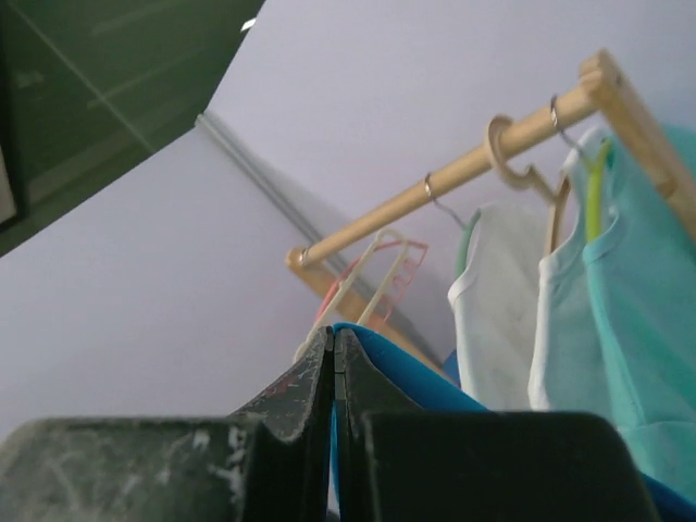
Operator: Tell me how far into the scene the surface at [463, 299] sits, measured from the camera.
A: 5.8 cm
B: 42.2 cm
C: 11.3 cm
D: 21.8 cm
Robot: B: 42.2 cm
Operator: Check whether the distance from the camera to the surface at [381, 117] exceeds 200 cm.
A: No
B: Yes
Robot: A: No
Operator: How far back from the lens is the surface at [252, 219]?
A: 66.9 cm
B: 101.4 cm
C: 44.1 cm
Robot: B: 101.4 cm
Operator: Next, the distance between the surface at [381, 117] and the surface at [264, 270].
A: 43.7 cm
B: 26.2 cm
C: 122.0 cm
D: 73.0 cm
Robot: A: 43.7 cm
